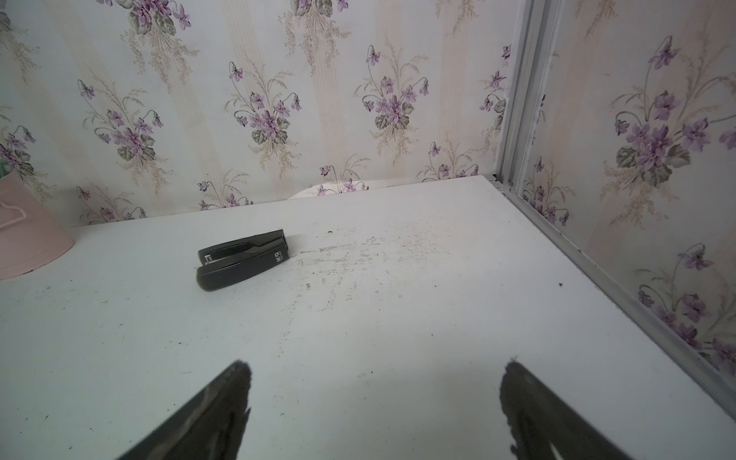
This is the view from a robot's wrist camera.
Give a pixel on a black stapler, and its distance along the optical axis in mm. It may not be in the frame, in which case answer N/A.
243,259, 306 mm
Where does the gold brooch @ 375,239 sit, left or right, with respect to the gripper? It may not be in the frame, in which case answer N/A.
N/A
